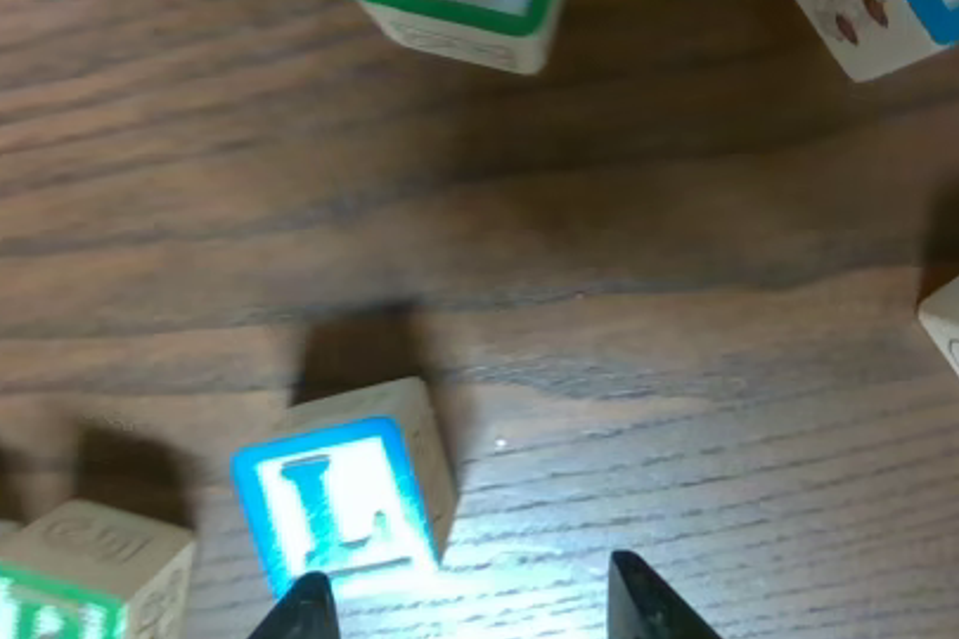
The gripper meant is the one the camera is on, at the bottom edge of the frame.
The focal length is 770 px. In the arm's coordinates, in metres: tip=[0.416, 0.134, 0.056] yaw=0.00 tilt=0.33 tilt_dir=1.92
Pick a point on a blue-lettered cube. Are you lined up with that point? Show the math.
Blue-lettered cube: at (344, 483)
Spot straight below the gripper: (487, 483)
Error right in the picture ≈ -0.021 m
Error up in the picture ≈ 0.009 m
Picture right, in the arm's axes = (cos(yaw), sin(yaw)) = (cos(0.00), sin(0.00)) = (1.000, 0.000)
Picture up, in the arm's axes = (-sin(yaw), cos(yaw)) = (0.000, 1.000)
Move = error right * picture right + error up * picture up = -0.021 * (1.000, 0.000) + 0.009 * (0.000, 1.000) = (-0.021, 0.009) m
New position = tip + move = (0.416, 0.134) + (-0.021, 0.009) = (0.395, 0.143) m
Distance to move = sqrt((-0.021)^2 + 0.009^2) = 0.023 m
Lined up (within 0.02 m)? 0.023 >= 0.02, so no
